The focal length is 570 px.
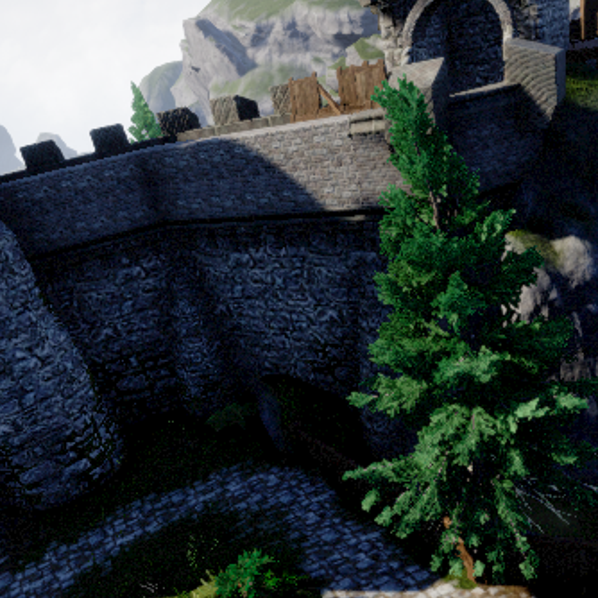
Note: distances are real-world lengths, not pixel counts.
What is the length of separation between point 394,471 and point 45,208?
15.3 meters

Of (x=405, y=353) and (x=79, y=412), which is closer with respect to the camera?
(x=405, y=353)

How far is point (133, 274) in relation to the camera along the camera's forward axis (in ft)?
72.6

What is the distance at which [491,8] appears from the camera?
67.8ft

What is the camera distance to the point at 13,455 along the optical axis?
1938 centimetres

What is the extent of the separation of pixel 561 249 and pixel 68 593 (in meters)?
16.5

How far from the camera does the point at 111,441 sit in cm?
2130

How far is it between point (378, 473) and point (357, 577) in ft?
9.80

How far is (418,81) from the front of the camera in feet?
46.6

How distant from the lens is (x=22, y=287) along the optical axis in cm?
1874

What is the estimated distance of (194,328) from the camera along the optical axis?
882 inches

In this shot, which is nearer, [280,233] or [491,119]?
[491,119]

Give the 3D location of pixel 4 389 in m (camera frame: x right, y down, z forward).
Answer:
(-9.66, 2.97, 18.60)

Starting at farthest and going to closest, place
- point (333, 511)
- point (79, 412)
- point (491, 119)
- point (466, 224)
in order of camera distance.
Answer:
point (79, 412) → point (333, 511) → point (491, 119) → point (466, 224)

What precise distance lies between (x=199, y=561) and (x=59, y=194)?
13.1 metres

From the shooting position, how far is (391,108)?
423 inches

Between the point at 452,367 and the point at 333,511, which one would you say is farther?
the point at 333,511

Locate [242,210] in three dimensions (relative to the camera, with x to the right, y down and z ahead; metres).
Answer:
(-1.88, -2.95, 19.13)

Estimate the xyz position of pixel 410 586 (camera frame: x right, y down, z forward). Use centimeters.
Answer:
(243, 625, 1239)

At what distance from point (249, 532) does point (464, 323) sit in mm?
9078

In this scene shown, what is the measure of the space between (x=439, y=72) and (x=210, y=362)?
13624 millimetres

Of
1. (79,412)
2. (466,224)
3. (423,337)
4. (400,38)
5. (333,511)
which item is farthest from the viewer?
(79,412)

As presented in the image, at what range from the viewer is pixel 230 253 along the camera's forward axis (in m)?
20.9
